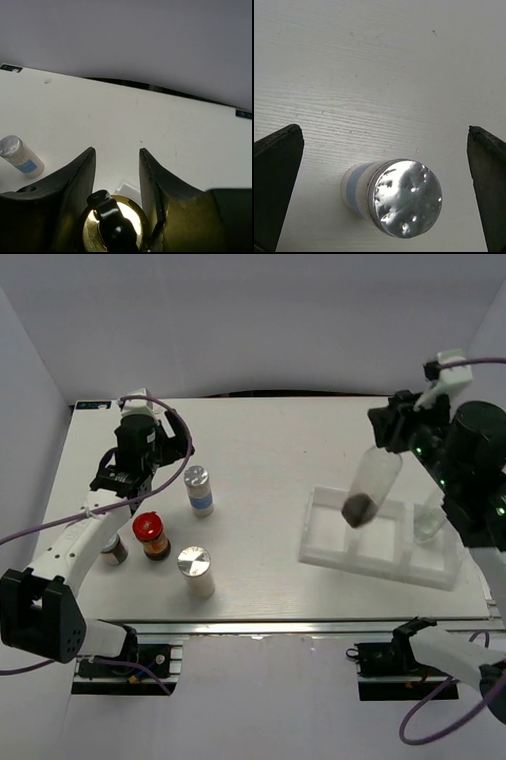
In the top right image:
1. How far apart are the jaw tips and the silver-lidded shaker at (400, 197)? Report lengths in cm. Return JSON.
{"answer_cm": 8.9}
